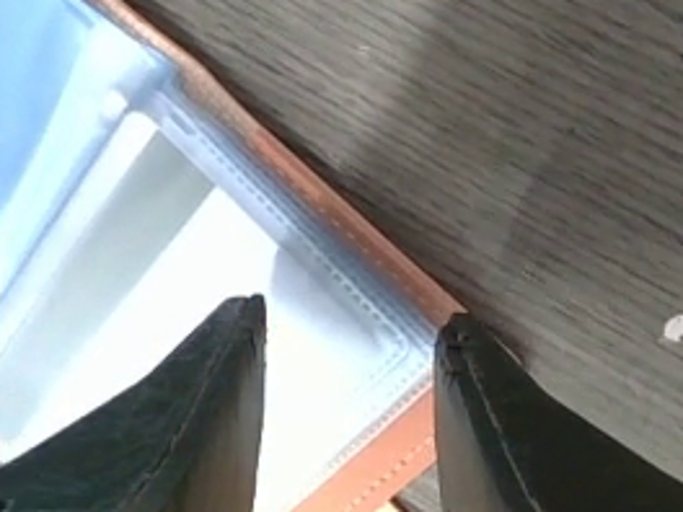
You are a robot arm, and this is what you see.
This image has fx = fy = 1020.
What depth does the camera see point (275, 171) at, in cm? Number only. 16.1
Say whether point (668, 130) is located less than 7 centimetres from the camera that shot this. no
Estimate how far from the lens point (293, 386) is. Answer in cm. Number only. 17.3
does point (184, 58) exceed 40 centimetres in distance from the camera no
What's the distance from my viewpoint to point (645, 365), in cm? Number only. 15.2
